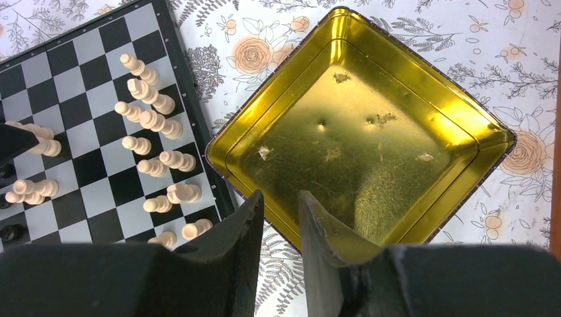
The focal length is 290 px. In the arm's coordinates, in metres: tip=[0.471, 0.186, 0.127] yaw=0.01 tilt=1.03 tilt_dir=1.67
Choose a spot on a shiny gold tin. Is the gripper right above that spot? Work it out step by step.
Shiny gold tin: at (359, 130)
Where the gripper would land: (300, 200)
Offset right in the picture ≈ 0.056 m
Offset up in the picture ≈ 0.063 m
Picture right, in the arm's axes = (cos(yaw), sin(yaw)) = (cos(0.01), sin(0.01)) = (1.000, 0.010)
Picture up, in the arm's axes = (-sin(yaw), cos(yaw)) = (-0.010, 1.000)
Move = offset right * picture right + offset up * picture up = 0.056 * (1.000, 0.010) + 0.063 * (-0.010, 1.000) = (0.055, 0.064) m
Target = tip + move = (0.471, 0.186) + (0.055, 0.064) = (0.526, 0.250) m
Distance to move = sqrt(0.055^2 + 0.064^2) = 0.084 m
Lined up (within 0.02 m)? 0.084 >= 0.02, so no
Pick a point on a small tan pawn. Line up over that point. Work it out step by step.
Small tan pawn: at (137, 144)
Where the gripper would land: (300, 200)
Offset right in the picture ≈ -0.146 m
Offset up in the picture ≈ 0.050 m
Picture right, in the arm's axes = (cos(yaw), sin(yaw)) = (cos(0.01), sin(0.01)) = (1.000, 0.010)
Picture up, in the arm's axes = (-sin(yaw), cos(yaw)) = (-0.010, 1.000)
Move = offset right * picture right + offset up * picture up = -0.146 * (1.000, 0.010) + 0.050 * (-0.010, 1.000) = (-0.146, 0.049) m
Target = tip + move = (0.471, 0.186) + (-0.146, 0.049) = (0.325, 0.235) m
Distance to move = sqrt((-0.146)^2 + 0.049^2) = 0.154 m
Lined up to begin with (within 0.02 m)? 0.154 >= 0.02, so no
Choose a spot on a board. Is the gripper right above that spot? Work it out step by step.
Board: at (63, 80)
Where the gripper would land: (300, 200)
Offset right in the picture ≈ -0.248 m
Offset up in the picture ≈ 0.125 m
Picture right, in the arm's axes = (cos(yaw), sin(yaw)) = (cos(0.01), sin(0.01)) = (1.000, 0.010)
Picture up, in the arm's axes = (-sin(yaw), cos(yaw)) = (-0.010, 1.000)
Move = offset right * picture right + offset up * picture up = -0.248 * (1.000, 0.010) + 0.125 * (-0.010, 1.000) = (-0.249, 0.123) m
Target = tip + move = (0.471, 0.186) + (-0.249, 0.123) = (0.222, 0.309) m
Distance to move = sqrt((-0.249)^2 + 0.123^2) = 0.278 m
Lined up (within 0.02 m)? 0.278 >= 0.02, so no
